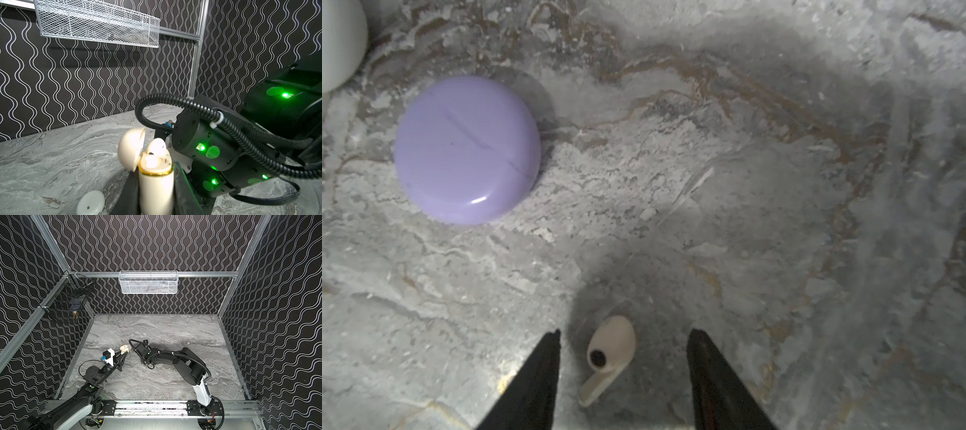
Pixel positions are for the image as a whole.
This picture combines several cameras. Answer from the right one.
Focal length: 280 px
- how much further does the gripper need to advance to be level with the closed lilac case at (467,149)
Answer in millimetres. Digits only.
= 29
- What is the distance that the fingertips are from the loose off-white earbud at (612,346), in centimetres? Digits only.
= 0.5
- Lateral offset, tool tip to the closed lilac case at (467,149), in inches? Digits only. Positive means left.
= +2.0
